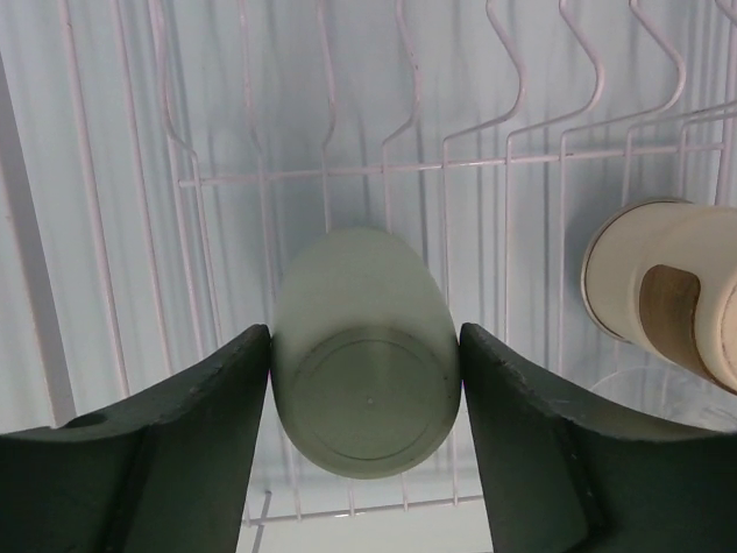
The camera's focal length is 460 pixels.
> How far does the spot at pixel (57, 274) sit from the spot at pixel (221, 128)? (in cm)
Around 12.4 cm, point to point.
> Which is at a greater distance from the camera, the spot at pixel (438, 473) or the spot at pixel (221, 128)?
The spot at pixel (438, 473) is further away.
> Length of the straight line joining the spot at pixel (238, 186) and the spot at pixel (554, 310)? (in cm)
It's about 19.0 cm.
> Guess how far the spot at pixel (554, 310) is from the lens. (in cm)
The spot at pixel (554, 310) sits about 25.9 cm away.
> Is the spot at pixel (266, 527) farther from the camera than the spot at pixel (238, 186), or is it the other way around?
The spot at pixel (266, 527) is the more distant one.
> Is the spot at pixel (57, 274) more distant from the camera than 11 cm? Write 1 for yes and 0 for no.
1
> How far is the spot at pixel (183, 243) from me, looking through this camera? (in cm)
It's roughly 25.0 cm from the lens.
> Judging from the image, how far is the spot at pixel (183, 243) from the spot at pixel (438, 473)? (in cm)
It comes to 20.3 cm.
